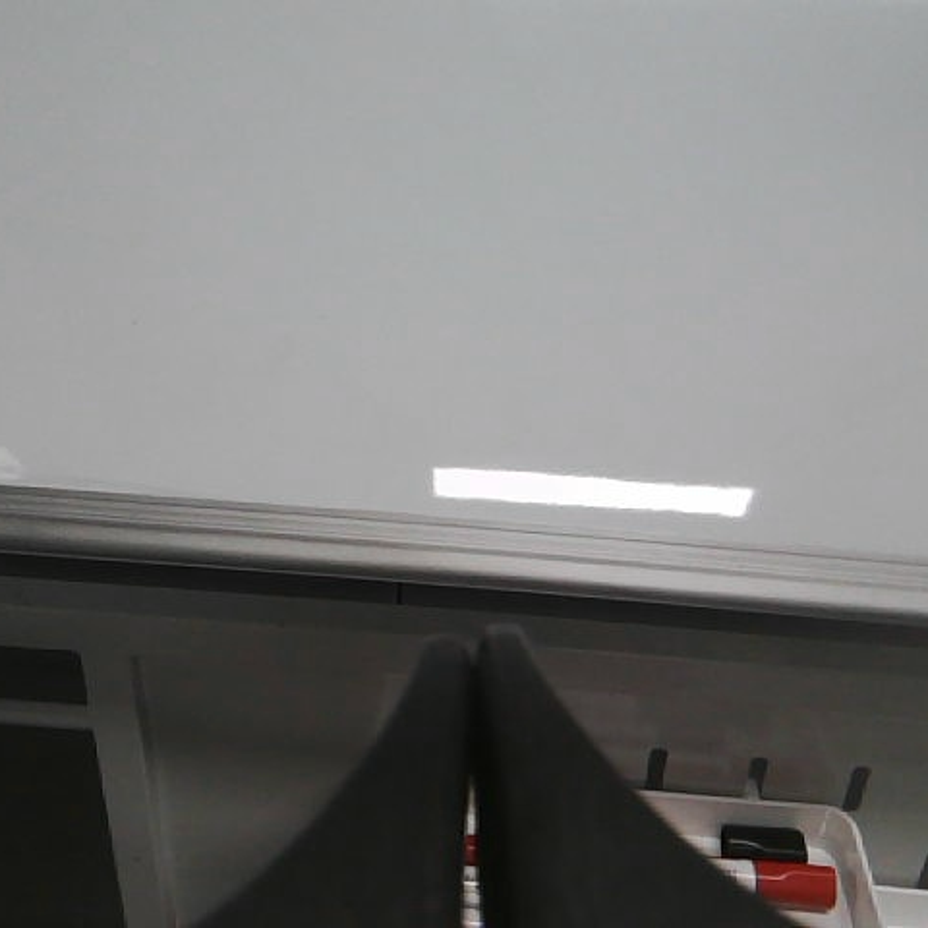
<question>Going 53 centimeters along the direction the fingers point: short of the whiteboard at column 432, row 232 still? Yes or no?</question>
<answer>No</answer>
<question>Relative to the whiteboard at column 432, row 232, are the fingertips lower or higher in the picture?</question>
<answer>Lower</answer>
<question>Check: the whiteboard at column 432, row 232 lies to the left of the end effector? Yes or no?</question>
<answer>Yes</answer>
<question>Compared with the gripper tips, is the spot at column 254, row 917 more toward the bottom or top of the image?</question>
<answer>Bottom</answer>
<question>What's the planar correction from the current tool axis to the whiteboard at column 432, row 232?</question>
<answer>1.3 centimeters left, 2.6 centimeters up</answer>
